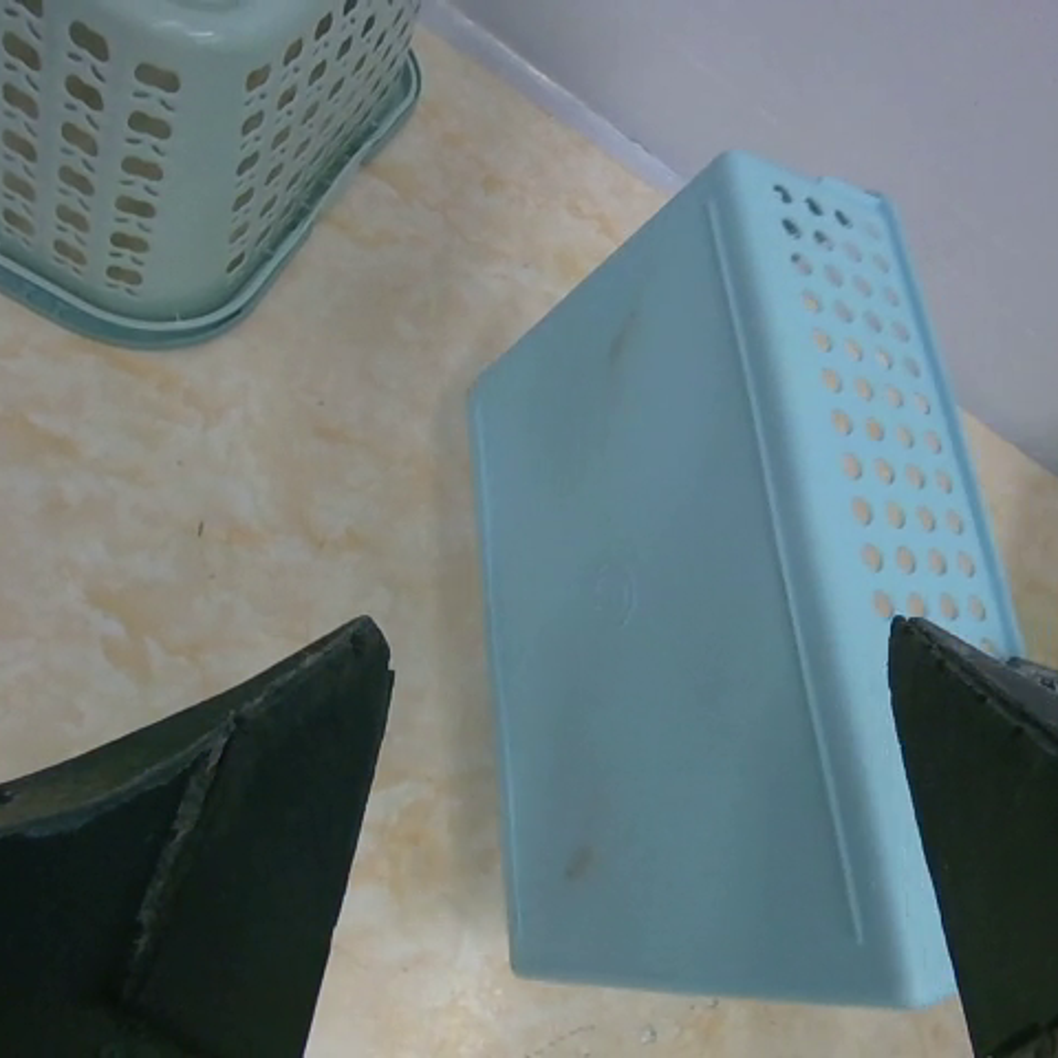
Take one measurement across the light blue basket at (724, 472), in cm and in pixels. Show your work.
Physical size ≈ 27.6 cm
Opposite edges: (718, 162), (780, 998)
Size in pixels = √((780 - 718)² + (998 - 162)²) = 838 px
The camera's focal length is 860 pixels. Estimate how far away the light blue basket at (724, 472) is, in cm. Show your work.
Depth = focal length × physical size / size in pixels = 860 × 27.6 / 838 = 28.3 cm
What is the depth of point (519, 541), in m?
0.40
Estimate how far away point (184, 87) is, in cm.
30.7
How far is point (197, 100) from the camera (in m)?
0.31
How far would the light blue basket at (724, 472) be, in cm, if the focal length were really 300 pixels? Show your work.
Depth = focal length × physical size / size in pixels = 300 × 27.6 / 838 = 9.9 cm
